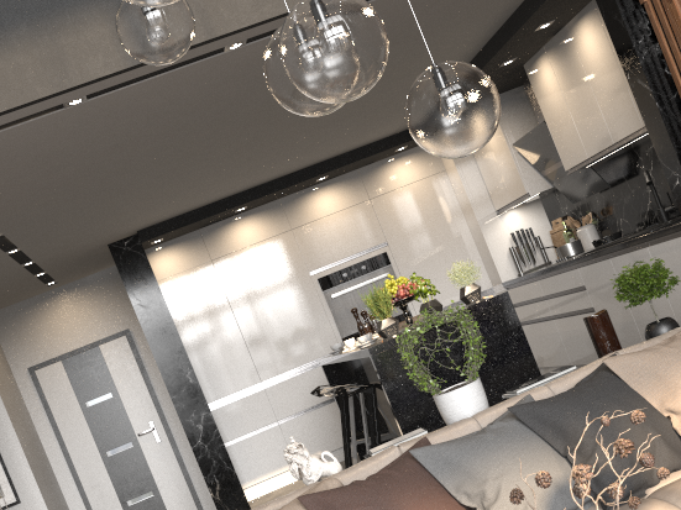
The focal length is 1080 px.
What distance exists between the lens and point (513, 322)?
6.31 m

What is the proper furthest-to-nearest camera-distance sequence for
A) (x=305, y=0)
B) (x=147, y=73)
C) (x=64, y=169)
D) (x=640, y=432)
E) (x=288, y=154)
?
(x=288, y=154) → (x=64, y=169) → (x=147, y=73) → (x=640, y=432) → (x=305, y=0)

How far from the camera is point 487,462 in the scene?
379 centimetres

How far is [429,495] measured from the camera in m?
3.76

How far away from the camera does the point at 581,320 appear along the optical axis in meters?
7.88

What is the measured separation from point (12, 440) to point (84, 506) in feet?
4.77

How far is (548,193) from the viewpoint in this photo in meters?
9.22

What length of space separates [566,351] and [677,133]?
300 cm

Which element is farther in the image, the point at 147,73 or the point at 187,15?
the point at 147,73

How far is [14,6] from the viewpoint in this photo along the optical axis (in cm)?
453

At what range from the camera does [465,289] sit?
642 cm

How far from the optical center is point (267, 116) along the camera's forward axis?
257 inches

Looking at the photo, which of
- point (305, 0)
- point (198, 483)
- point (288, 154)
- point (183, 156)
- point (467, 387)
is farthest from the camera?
point (198, 483)

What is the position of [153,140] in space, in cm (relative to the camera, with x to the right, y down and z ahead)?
(-101, -62, 597)

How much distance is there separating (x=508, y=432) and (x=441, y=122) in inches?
64.7

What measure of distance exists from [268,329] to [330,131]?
2139 mm

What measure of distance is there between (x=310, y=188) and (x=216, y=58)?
4532mm

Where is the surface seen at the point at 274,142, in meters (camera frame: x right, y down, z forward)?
(-0.44, -0.75, 7.42)

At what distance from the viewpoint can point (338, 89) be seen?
7.67 ft

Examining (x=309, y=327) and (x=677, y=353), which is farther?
(x=309, y=327)

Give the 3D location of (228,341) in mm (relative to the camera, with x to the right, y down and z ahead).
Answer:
(-954, 740, 9187)

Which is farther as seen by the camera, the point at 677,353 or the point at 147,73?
the point at 147,73

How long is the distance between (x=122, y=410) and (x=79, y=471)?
2.22ft
